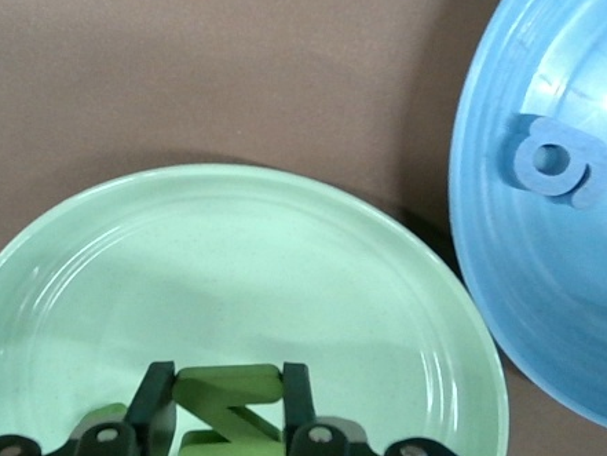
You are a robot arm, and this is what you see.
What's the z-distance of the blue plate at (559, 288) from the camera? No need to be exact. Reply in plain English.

Close to 0.20m.

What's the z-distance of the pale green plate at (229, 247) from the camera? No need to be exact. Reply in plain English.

Close to 0.19m.

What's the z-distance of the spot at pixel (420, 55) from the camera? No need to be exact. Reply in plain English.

Close to 0.18m.

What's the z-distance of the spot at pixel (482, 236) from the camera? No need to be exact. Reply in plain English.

Close to 0.18m.

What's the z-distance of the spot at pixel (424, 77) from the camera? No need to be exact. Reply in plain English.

Close to 0.18m.

